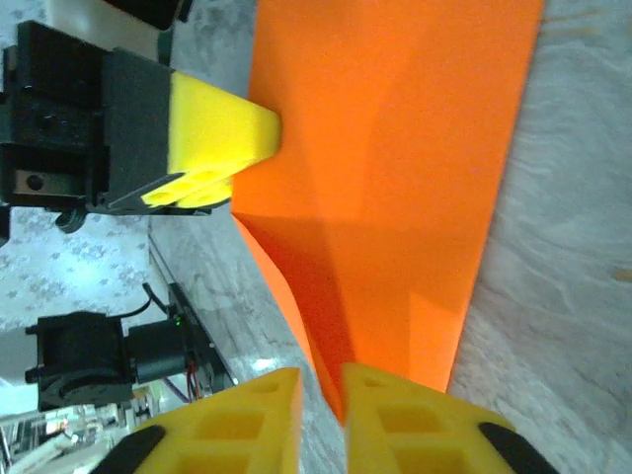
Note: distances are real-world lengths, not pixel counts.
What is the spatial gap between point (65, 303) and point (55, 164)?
1.956 ft

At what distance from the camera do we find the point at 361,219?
0.414 feet

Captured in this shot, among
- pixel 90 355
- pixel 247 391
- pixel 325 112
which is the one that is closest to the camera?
pixel 247 391

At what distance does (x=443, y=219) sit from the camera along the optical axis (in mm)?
111

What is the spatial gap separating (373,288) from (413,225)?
0.97 inches

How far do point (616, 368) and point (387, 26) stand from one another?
0.350ft

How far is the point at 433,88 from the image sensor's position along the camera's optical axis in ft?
0.353

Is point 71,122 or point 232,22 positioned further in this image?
point 232,22

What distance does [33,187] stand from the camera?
14.9 cm

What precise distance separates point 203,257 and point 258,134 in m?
0.258

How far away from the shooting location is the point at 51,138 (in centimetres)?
14.5

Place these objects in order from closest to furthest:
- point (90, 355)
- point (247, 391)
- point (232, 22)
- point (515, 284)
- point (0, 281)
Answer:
point (247, 391)
point (515, 284)
point (232, 22)
point (90, 355)
point (0, 281)

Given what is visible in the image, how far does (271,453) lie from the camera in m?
0.057

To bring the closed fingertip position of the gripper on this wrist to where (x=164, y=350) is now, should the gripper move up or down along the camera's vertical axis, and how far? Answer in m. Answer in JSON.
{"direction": "down", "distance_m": 0.083}

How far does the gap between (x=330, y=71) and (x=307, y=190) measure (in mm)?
40

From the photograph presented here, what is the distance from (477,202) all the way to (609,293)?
1.45 inches

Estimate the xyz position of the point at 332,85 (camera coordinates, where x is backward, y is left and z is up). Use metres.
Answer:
(-0.128, -0.005, 0.051)

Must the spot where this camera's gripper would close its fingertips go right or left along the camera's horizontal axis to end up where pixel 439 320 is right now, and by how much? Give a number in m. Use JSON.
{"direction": "right", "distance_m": 0.036}

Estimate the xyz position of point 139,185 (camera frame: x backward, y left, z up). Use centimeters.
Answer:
(-13.8, 6.4, 1.9)

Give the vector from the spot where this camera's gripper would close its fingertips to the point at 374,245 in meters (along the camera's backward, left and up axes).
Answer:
(-0.031, -0.017, 0.033)

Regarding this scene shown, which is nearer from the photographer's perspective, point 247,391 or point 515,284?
point 247,391

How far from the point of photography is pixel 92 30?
159 millimetres

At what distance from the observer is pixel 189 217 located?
40.7 centimetres

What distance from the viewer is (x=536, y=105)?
90 millimetres

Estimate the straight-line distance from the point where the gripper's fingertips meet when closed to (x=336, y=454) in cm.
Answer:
12.4

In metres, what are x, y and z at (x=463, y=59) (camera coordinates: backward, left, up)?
(-0.101, -0.038, 0.047)

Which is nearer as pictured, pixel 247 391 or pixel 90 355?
pixel 247 391
